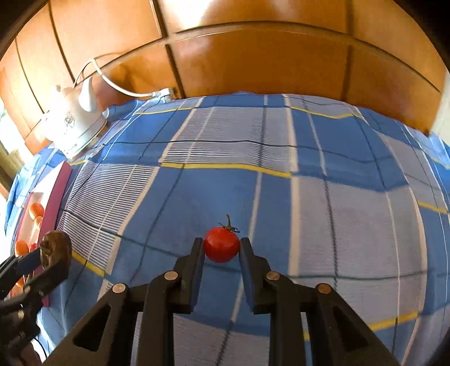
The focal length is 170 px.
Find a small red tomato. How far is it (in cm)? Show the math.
Pixel: (221, 245)
Edge pixels: (211, 228), (235, 255)
Size in pixels = √((235 - 211)² + (255 - 228)²) = 36 px
Physical size ≈ 2.5 cm
Depth = focal length × physical size / size in pixels = 170 × 2.5 / 36 = 11.8 cm
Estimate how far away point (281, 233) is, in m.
0.145
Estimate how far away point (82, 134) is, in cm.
28.1
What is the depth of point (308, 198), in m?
0.159
